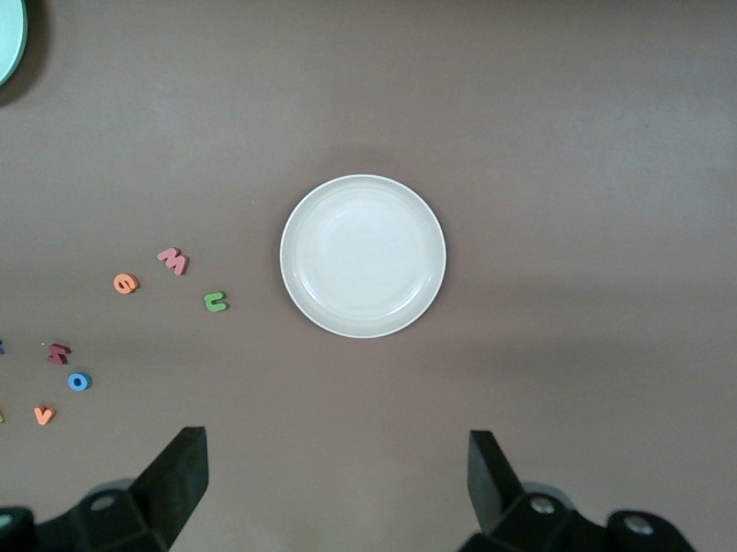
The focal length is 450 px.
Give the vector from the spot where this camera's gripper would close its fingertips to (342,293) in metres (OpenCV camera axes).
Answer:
(-0.026, -0.039, 0.400)

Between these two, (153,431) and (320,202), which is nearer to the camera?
(320,202)

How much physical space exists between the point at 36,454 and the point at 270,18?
0.659m

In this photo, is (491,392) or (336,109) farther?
(491,392)

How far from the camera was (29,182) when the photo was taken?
0.545 m

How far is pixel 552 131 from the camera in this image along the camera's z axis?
0.527m

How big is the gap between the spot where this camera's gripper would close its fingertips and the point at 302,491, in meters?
0.526

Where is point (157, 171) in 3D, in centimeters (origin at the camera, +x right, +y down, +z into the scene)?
(-26.2, -12.9, 54.1)

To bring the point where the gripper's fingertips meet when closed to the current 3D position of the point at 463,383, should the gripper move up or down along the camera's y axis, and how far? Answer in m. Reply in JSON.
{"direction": "down", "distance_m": 0.080}

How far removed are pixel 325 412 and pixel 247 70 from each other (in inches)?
17.30

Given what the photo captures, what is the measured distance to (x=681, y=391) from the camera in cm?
58.6

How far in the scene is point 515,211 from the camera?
545mm

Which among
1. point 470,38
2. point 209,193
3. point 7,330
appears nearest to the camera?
point 470,38

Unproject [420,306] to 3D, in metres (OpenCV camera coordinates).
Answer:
(0.061, 0.035, 0.552)

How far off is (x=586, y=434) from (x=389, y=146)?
46.3cm

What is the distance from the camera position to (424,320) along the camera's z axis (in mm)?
573

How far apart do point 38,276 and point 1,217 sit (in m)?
0.083

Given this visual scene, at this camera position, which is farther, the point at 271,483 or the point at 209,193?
the point at 271,483

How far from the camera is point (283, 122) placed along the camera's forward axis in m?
0.528

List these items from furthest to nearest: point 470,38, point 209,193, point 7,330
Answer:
point 7,330
point 209,193
point 470,38

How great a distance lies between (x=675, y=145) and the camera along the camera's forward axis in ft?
1.732

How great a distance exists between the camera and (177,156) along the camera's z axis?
53.7 cm

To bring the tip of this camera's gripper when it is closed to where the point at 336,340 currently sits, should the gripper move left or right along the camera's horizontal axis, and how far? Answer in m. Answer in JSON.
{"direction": "left", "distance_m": 0.034}

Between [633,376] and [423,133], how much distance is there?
419mm

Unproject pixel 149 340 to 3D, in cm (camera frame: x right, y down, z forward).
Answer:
(-29.2, 8.3, 58.3)

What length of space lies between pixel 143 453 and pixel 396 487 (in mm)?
356

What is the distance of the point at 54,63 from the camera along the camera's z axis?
1.705 feet
